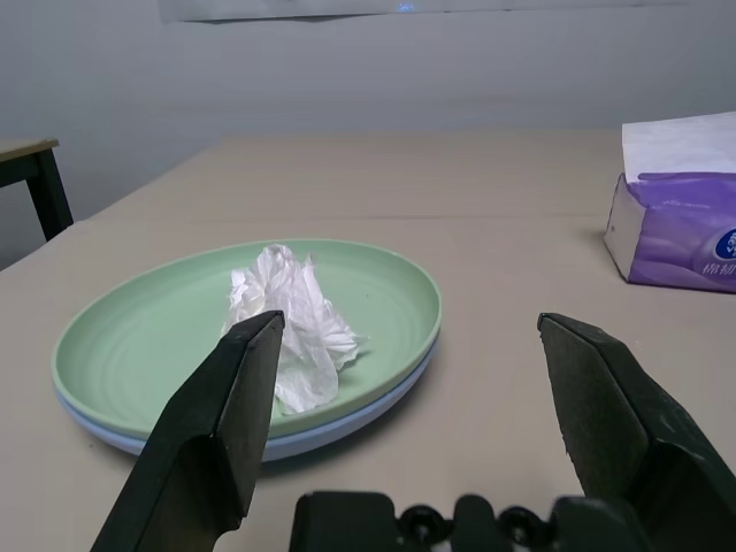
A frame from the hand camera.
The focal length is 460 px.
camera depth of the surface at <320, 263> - 0.31 meters
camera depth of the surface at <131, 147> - 1.43 meters
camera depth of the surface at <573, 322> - 0.11 meters
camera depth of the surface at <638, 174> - 0.33 meters
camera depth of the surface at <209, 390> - 0.08 meters
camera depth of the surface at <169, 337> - 0.25 meters
